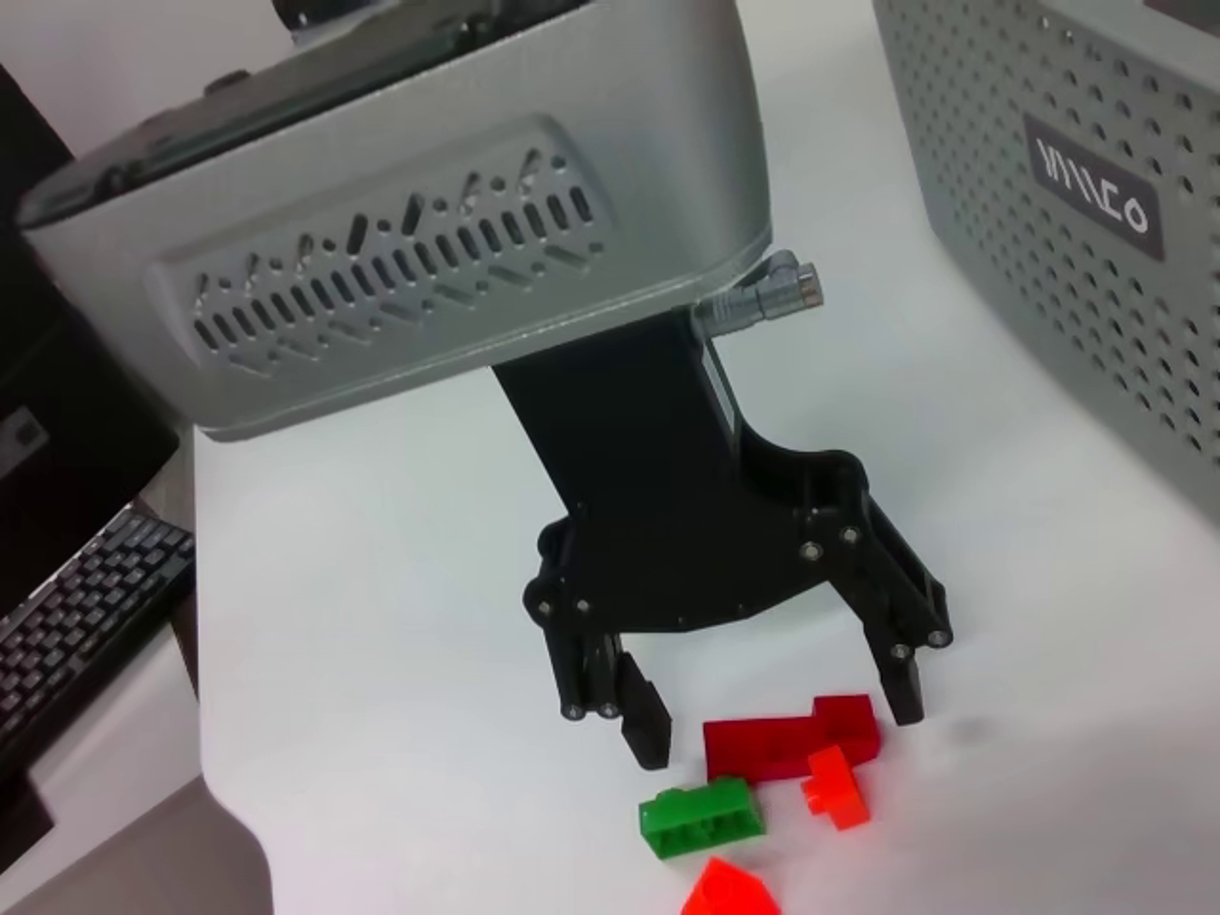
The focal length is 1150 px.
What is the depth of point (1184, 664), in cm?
30.0
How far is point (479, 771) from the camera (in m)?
0.361
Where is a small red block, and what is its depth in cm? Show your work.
Pixel: (849, 723)
Edges: (839, 697), (859, 763)
Size in pixels = √((859 - 839)² + (763 - 697)²) = 69 px
Actual size ≈ 1.8 cm
Depth = focal length × actual size / size in pixels = 1150 × 1.8 / 69 = 30.0 cm
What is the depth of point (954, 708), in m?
0.315
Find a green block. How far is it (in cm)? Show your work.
Pixel: (717, 814)
Edges: (640, 831), (753, 803)
Size in pixels = √((753 - 640)² + (831 - 803)²) = 116 px
Actual size ≈ 3.1 cm
Depth = focal length × actual size / size in pixels = 1150 × 3.1 / 116 = 30.7 cm
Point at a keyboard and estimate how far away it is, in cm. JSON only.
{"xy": [65, 643], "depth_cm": 78.6}
